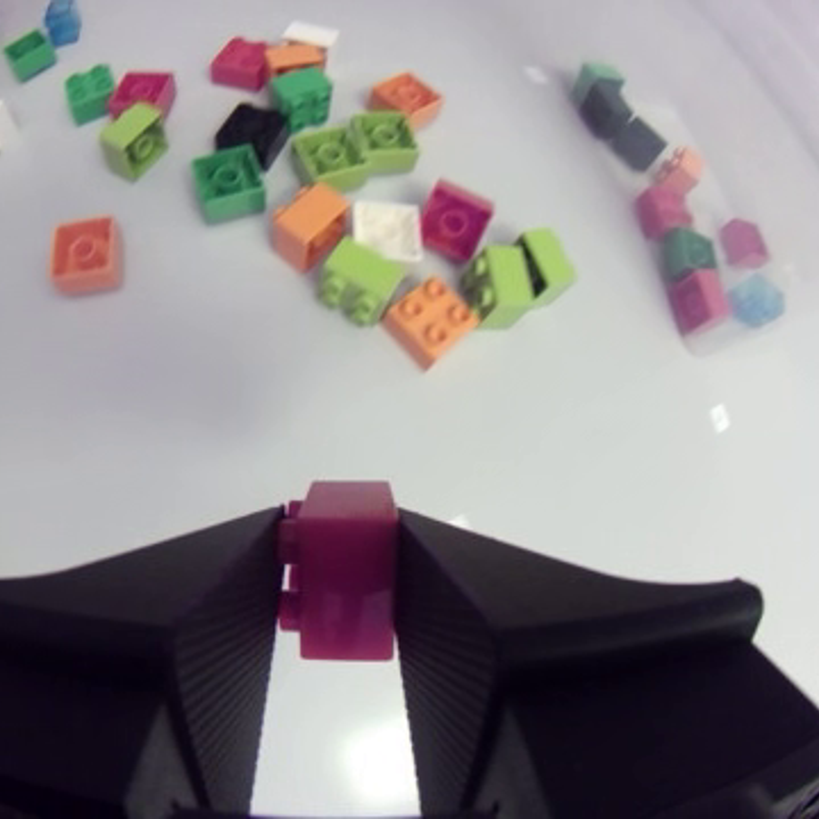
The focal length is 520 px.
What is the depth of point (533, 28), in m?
0.353
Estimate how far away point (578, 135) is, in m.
0.313
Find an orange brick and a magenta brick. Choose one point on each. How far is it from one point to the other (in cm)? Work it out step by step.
Orange brick: at (433, 319), depth ≈ 23.1 cm
Magenta brick: at (458, 212), depth ≈ 24.2 cm
Difference across the image ≈ 5.8 cm
Depth difference = 24.2 - 23.1 = 1.1 cm
Straight-line distance = sqrt(difference across the image^2 + depth difference^2) = sqrt(5.8^2 + 1.1^2) = 5.9 cm
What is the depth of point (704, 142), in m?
0.211
